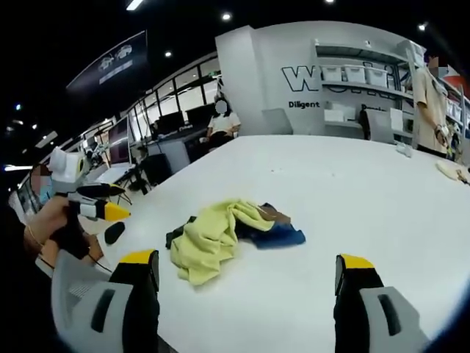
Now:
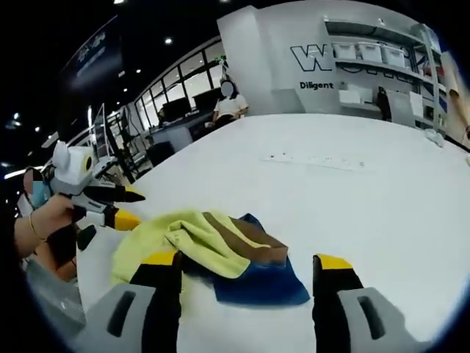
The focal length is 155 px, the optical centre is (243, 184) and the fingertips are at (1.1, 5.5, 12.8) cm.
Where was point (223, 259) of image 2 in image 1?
[260, 222]
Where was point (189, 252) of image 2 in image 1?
[243, 219]
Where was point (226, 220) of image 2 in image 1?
[256, 205]
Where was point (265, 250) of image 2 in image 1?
[279, 217]
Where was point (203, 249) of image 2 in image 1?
[249, 218]
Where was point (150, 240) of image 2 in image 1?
[214, 217]
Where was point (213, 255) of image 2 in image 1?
[254, 220]
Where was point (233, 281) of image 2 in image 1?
[266, 233]
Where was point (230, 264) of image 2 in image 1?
[265, 223]
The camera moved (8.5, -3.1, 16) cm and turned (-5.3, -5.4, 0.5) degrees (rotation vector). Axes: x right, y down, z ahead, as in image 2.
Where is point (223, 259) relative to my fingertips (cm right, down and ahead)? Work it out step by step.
Match in image 1: (260, 222)
Lens distortion: small
Corrected for the turn = (260, 222) rotated by (5.3, 5.4, -0.5) degrees = (275, 207)
Shift in x = 275 − 223 = 52 px
Pixels from centre = 275 − 243 = 32 px
Depth = (focal length × move right − pixels from centre × move ahead) ÷ shift = (155 × 8.5 − 32 × 16) ÷ 52 = (1317.5 − 512) ÷ 52 = 805.5 ÷ 52 = 15.5 cm
Right of the camera ≈ -2.2 cm
Down from the camera ≈ 8.3 cm
From the fingertips = (right, down, depth) − fingertips = (-2.2, 8.3, 15.5) − (1.1, 5.5, 12.8) = (-3.3, 2.8, 2.7) cm
Between the fingers? no
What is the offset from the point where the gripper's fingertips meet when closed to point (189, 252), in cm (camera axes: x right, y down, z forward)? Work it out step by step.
Match in image 1: (243, 219)
Lens distortion: too large to triangulate
Depth by eye ≈ 14.4 cm
Right of the camera ≈ -5.6 cm
Down from the camera ≈ 7.1 cm
From the fingertips = (right, down, depth) − fingertips = (-5.6, 7.1, 14.4) − (1.1, 5.5, 12.8) = (-6.7, 1.6, 1.6) cm
Between the fingers? no
